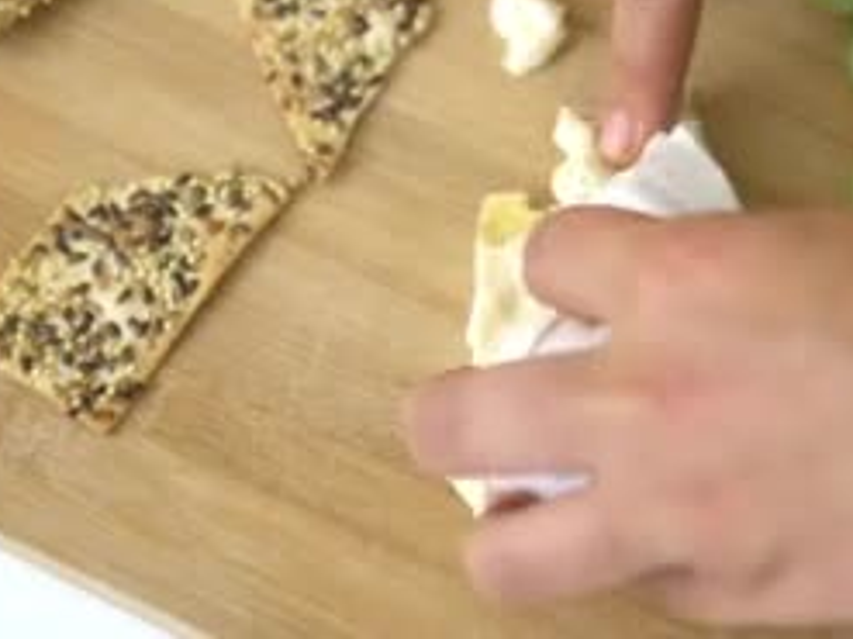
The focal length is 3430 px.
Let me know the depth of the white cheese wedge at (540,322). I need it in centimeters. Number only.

65.1

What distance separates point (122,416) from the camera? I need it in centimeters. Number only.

66.9

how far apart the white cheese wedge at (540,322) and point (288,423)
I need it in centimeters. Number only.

5.7

